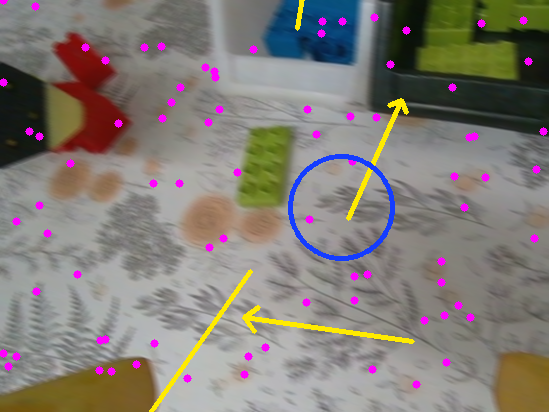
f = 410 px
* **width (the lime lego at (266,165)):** 3.3 cm
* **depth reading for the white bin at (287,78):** 28.5 cm
